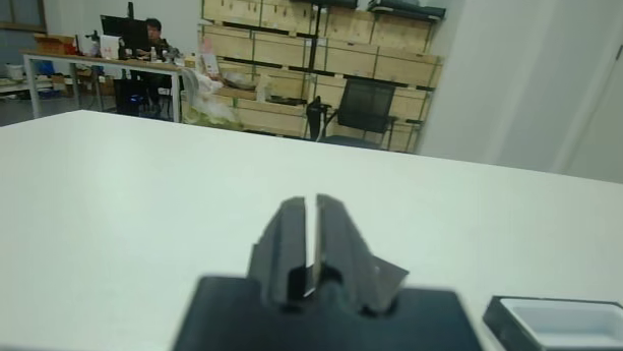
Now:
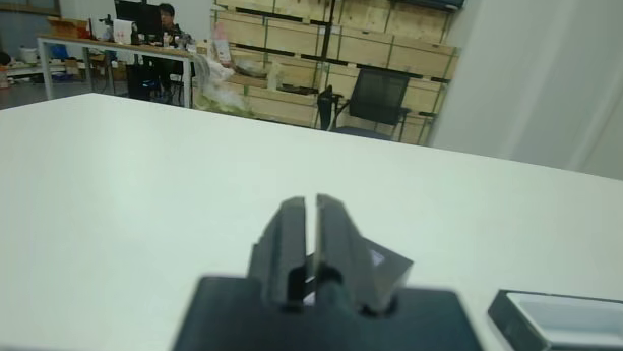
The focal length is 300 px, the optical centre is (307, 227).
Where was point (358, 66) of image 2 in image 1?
[345, 77]
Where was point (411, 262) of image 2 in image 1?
[406, 272]
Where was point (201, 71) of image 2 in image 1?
[190, 85]
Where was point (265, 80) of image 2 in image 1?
[254, 92]
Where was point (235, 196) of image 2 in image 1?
[227, 210]
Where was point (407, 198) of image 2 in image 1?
[398, 206]
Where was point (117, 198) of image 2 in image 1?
[108, 216]
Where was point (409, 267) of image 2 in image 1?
[405, 275]
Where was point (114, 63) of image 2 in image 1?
[101, 78]
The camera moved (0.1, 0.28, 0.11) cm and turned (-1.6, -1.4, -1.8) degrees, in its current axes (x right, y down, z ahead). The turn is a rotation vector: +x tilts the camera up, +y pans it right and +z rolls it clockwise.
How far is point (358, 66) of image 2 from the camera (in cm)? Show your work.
Same point in image 1: (345, 77)
Lens distortion: small
Corrected for the turn = (345, 77) rotated by (1.6, 1.4, 1.8) degrees = (358, 67)
Shift in y = 67 - 66 = 1 px, too small to triangulate
Depth ≈ 225.9 cm
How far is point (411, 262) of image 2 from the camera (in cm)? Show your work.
Same point in image 1: (406, 272)
Lens distortion: small
Corrected for the turn = (406, 272) rotated by (1.6, 1.4, 1.8) degrees = (412, 267)
Shift in y = 267 - 262 = 5 px, too small to triangulate
Depth ≈ 20.8 cm
